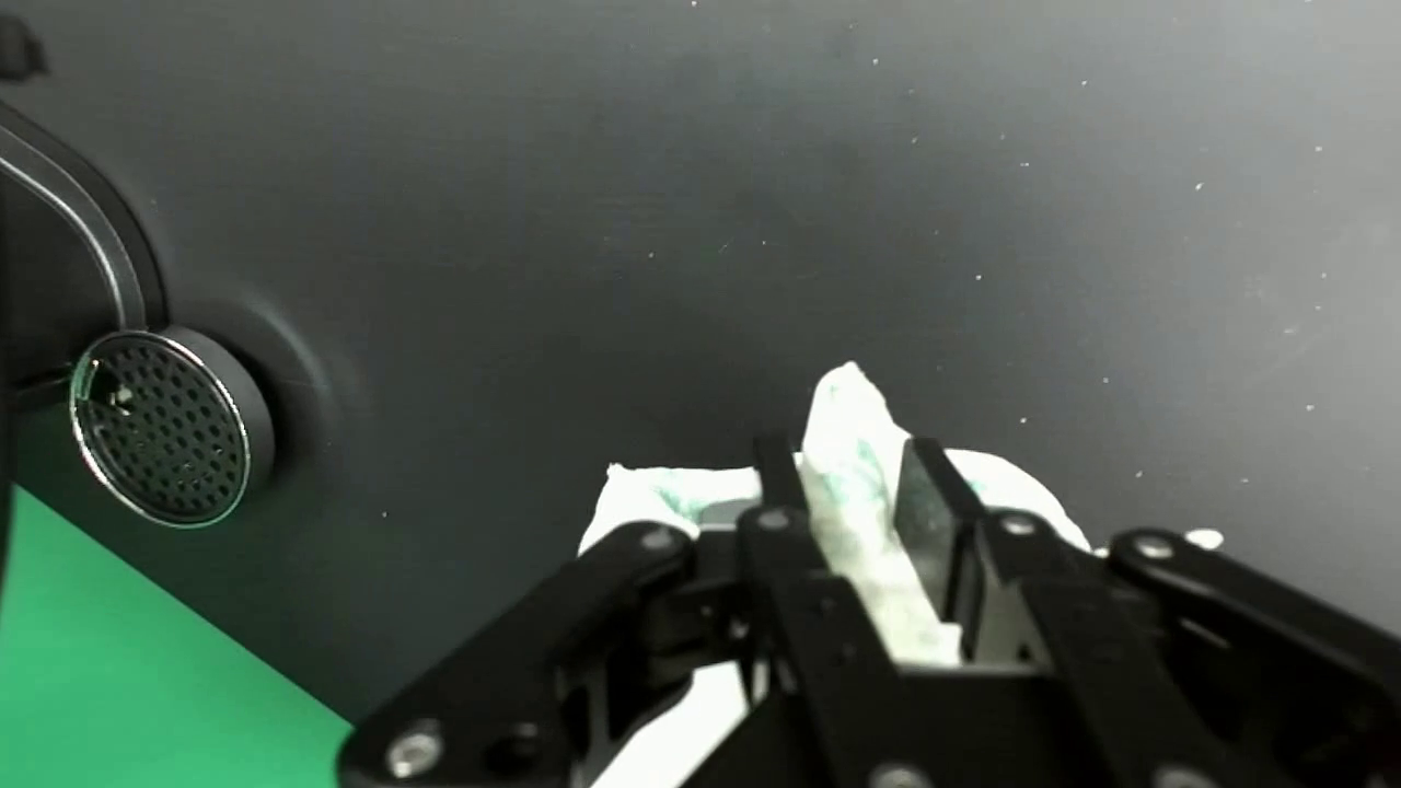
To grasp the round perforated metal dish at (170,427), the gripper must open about 9 cm.
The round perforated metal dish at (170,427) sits 35 cm from the camera.
